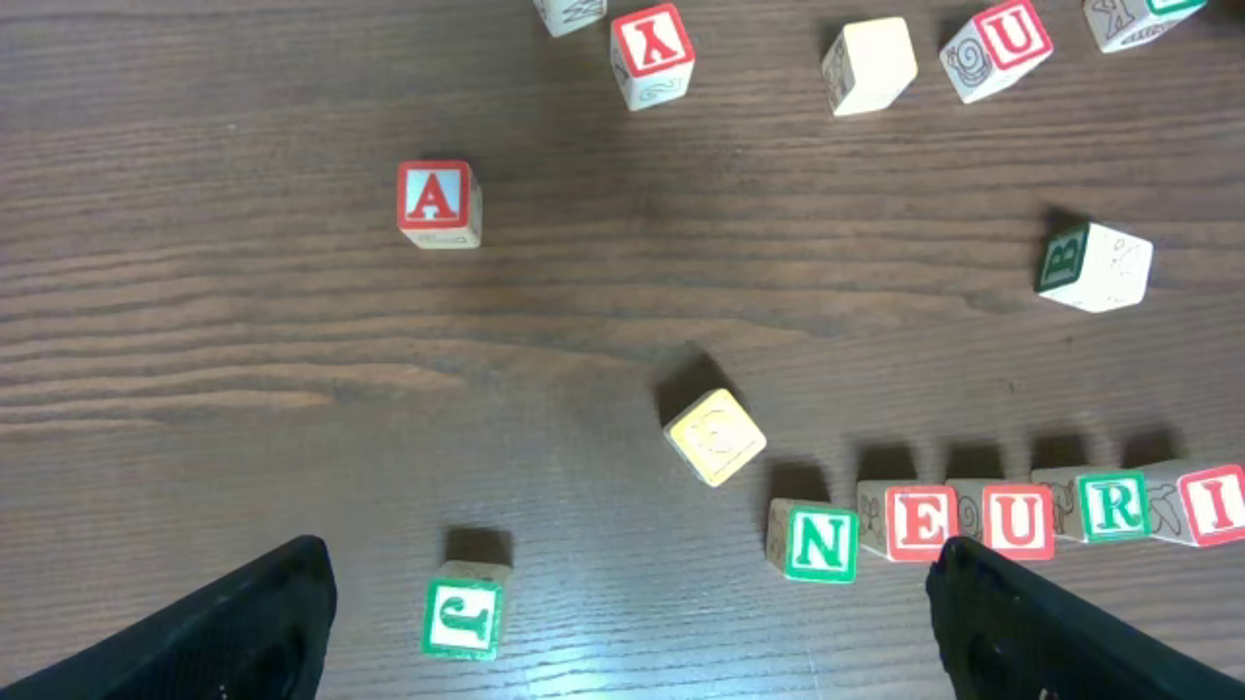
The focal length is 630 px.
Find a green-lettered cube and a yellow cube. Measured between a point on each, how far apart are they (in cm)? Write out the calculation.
Green-lettered cube: at (463, 617), depth ≈ 24.8 cm
Yellow cube: at (714, 436), depth ≈ 26.0 cm
Gap in the image plane ≈ 12.2 cm
Depth gap = 26.0 − 24.8 = 1.2 cm
Total distance = √(gap in the image plane² + depth gap²) = √(12.2² + 1.2²) = 12.3 cm
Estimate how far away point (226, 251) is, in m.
0.289
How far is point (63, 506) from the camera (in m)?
0.274
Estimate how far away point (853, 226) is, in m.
0.305
